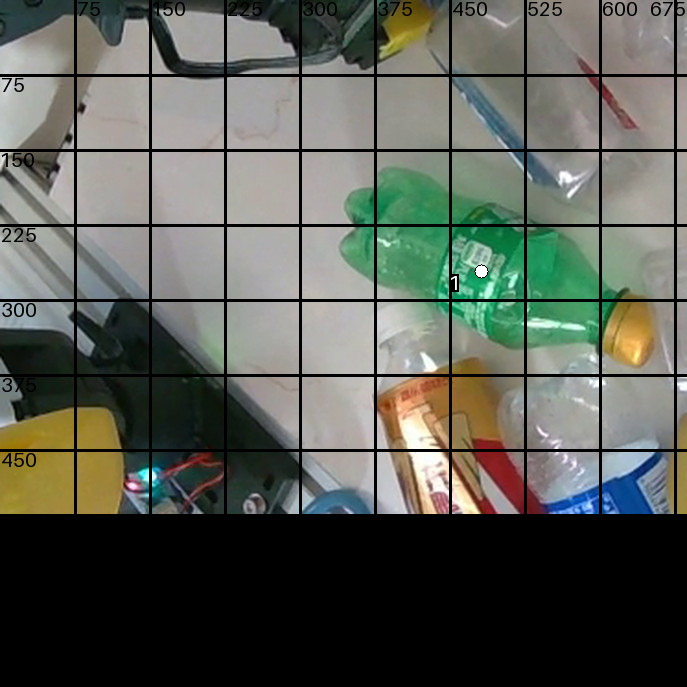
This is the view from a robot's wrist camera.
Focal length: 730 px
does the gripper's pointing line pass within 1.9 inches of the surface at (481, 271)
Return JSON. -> {"value": false}
